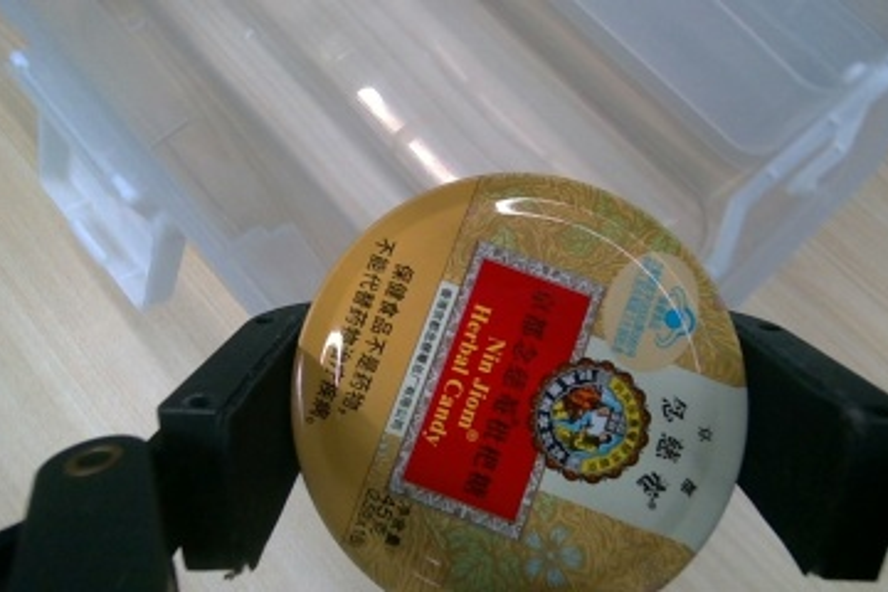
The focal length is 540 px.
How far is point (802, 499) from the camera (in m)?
0.068
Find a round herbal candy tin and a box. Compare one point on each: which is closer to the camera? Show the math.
Round herbal candy tin: at (521, 405), depth ≈ 7.1 cm
Box: at (252, 119), depth ≈ 26.4 cm
Depths: 7.1 < 26.4
Closer: round herbal candy tin
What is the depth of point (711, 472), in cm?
6.9
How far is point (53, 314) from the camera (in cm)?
23.6
